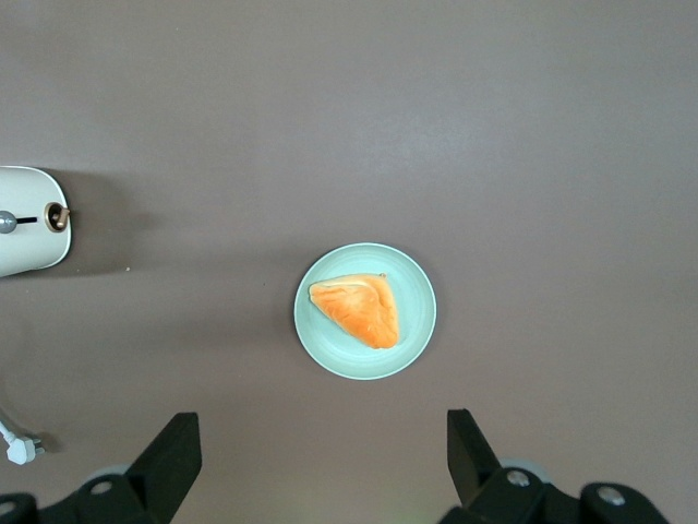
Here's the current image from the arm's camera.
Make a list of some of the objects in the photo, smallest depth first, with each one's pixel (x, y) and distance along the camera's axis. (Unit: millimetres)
white power plug: [22, 450], 612 mm
light blue plate: [336, 352], 614 mm

